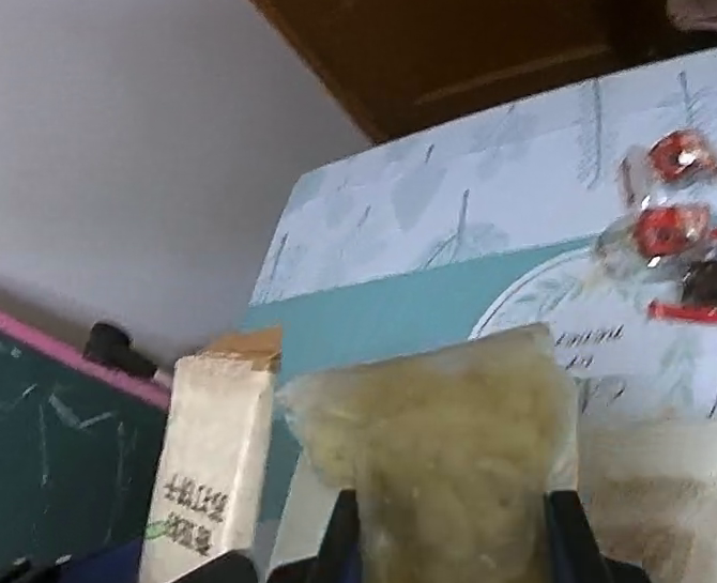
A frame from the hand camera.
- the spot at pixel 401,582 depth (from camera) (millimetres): 110
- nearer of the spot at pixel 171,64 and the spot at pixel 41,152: spot at pixel 41,152
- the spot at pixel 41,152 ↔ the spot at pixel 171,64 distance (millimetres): 379
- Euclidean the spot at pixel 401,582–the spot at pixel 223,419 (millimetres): 132
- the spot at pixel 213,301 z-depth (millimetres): 1354
